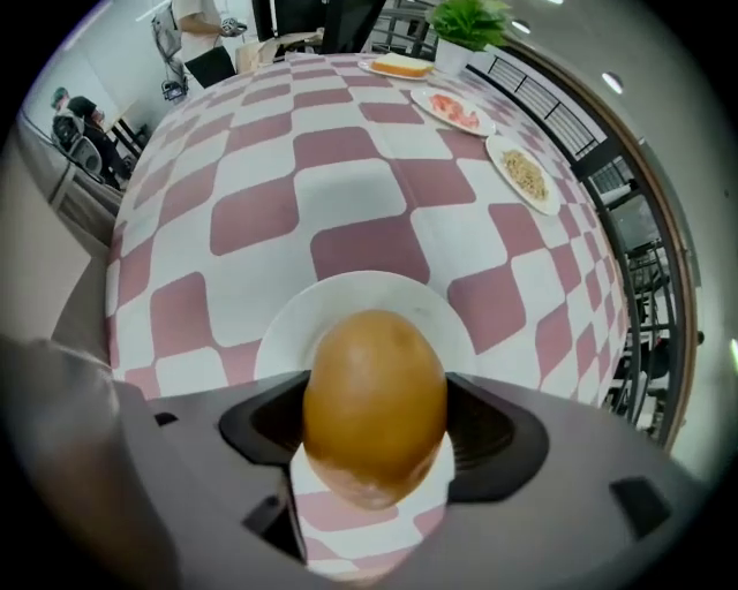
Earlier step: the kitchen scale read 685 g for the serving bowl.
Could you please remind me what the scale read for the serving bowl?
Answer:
It read 685 g.
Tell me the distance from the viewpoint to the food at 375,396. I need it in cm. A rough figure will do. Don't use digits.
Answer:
Five centimetres
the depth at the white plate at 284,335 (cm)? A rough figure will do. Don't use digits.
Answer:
Ten centimetres
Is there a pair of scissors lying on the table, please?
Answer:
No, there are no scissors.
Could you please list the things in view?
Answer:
There is a checkered tablecloth, white plates with food, a potted plant, a rounded brown-orange item in a gripper, dark railings and some people in the background.
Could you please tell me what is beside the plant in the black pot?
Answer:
The pot is actually white; a plate of bread-like food is beside it.
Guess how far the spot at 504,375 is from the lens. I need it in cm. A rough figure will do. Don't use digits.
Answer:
Twelve centimetres
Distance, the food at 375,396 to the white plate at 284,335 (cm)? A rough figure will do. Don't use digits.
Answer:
Eight centimetres
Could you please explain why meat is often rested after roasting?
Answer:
Resting lets the juices settle back through the meat, so less is lost when it is sliced.
